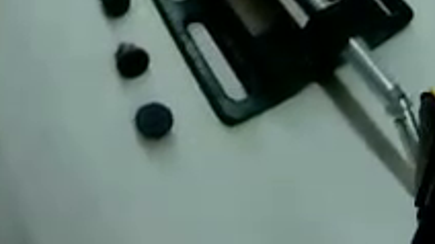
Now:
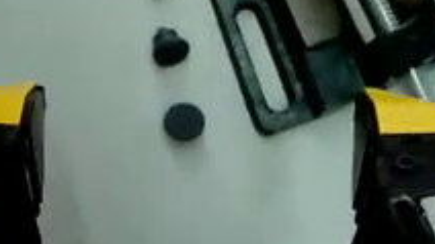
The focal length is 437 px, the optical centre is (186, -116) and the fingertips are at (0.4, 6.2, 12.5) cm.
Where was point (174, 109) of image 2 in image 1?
[143, 110]
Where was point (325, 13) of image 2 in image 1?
[264, 10]
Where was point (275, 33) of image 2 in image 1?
[225, 37]
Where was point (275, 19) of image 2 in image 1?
[223, 24]
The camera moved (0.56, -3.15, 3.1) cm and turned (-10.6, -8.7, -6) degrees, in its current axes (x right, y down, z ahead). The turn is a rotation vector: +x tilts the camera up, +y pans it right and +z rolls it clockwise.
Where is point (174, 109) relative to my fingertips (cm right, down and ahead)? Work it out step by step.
Match in image 1: (143, 110)
Lens distortion: noticeable, but triangulation still works here
Corrected for the turn = (143, 110) rotated by (10.6, 8.7, 6) degrees = (193, 13)
Shift in y = 13 - 109 = -96 px
Pixels from centre = 13 - (-116) = 129 px
Depth = (focal length * move down - pixels from centre * move ahead) / shift = (437 * (-3.15) - 129 * 3.1) / (-96) = (-1376.55 - 399.9) / (-96) = -1776.45 / (-96) = 18.5 cm
Right of the camera: about -0.5 cm
Down from the camera: about 10.5 cm
From the fingertips = (right, down, depth) - fingertips = (-0.5, 10.5, 18.5) - (0.4, 6.2, 12.5) = (-0.9, 4.3, 6.0) cm
Would closing now pinch that exact spot? no
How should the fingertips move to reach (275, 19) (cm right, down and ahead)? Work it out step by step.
Match in image 1: (223, 24)
Lens distortion: small
Corrected for the turn = (223, 24) rotated by (10.6, 8.7, 6) degrees = (278, -53)
Shift in y = -53 - 19 = -72 px
Pixels from centre = -53 - (-116) = 63 px
Depth = (focal length * move down - pixels from centre * move ahead) / shift = (437 * (-3.15) - 63 * 3.1) / (-72) = (-1376.55 - 195.3) / (-72) = -1571.85 / (-72) = 21.8 cm
Right of the camera: about 4.7 cm
Down from the camera: about 7.1 cm
From the fingertips = (right, down, depth) - fingertips = (4.7, 7.1, 21.8) - (0.4, 6.2, 12.5) = (4.3, 0.9, 9.3) cm
Would closing now pinch that exact spot? no
